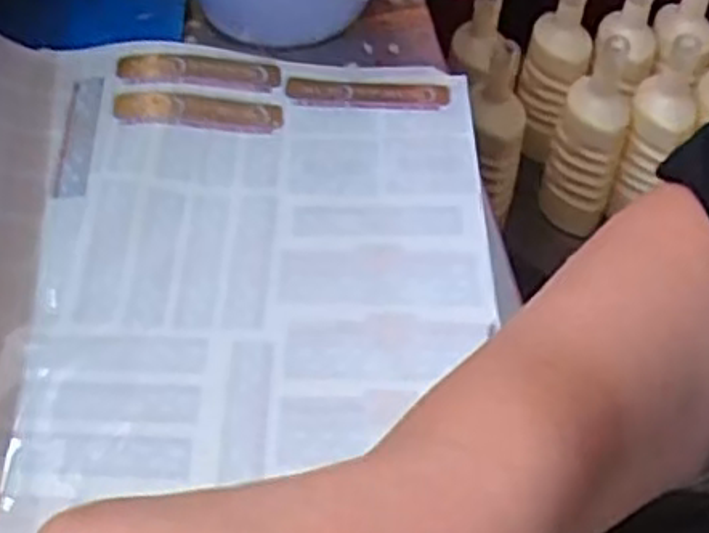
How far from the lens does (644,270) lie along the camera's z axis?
304mm

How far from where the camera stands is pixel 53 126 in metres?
0.512

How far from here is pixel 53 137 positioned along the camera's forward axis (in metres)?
0.506

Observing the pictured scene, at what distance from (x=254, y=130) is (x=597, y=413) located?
0.321 metres

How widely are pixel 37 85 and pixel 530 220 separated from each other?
2.965 feet

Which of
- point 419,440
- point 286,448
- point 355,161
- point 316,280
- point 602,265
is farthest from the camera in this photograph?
point 355,161

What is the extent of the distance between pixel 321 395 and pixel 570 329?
0.529 feet

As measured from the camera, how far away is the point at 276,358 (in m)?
0.429

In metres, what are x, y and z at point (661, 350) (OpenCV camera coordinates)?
(0.089, 0.024, 0.283)

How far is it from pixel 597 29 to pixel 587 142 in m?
0.171

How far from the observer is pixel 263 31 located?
1.844 feet

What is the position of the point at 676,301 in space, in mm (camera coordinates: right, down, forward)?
(97, 10, 296)

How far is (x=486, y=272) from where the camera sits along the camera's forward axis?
46.3cm

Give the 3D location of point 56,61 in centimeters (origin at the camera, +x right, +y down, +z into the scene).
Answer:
(-17.1, -11.8, 54.3)

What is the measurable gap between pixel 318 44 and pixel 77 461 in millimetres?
295

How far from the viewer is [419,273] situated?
46.5cm

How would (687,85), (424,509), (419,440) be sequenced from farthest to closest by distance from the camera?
(687,85)
(419,440)
(424,509)

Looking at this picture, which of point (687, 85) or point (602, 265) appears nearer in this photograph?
point (602, 265)

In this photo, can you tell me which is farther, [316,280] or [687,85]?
[687,85]

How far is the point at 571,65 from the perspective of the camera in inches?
48.85

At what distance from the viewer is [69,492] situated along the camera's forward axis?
15.26 inches

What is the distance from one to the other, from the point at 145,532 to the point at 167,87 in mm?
376

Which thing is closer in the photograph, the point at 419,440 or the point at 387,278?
the point at 419,440
